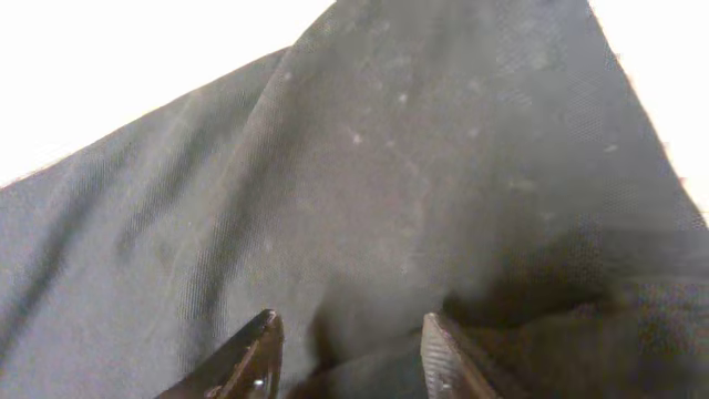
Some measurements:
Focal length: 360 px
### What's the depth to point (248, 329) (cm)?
7.9 cm.

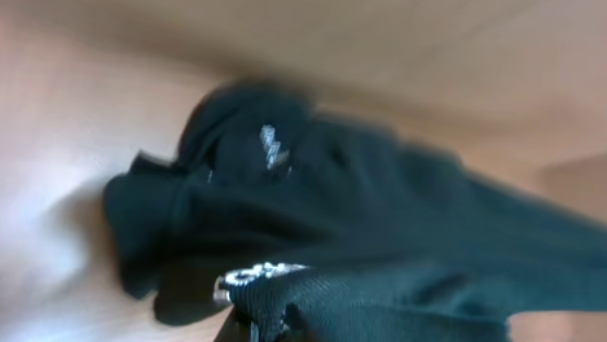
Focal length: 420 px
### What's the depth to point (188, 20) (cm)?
44.1 cm.

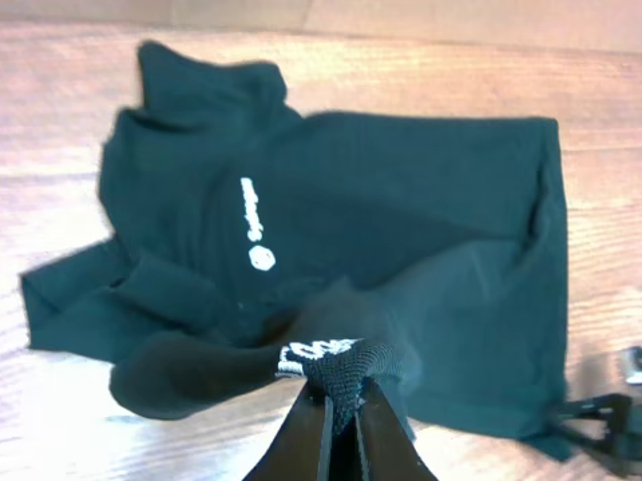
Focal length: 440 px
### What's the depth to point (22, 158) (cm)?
39.6 cm.

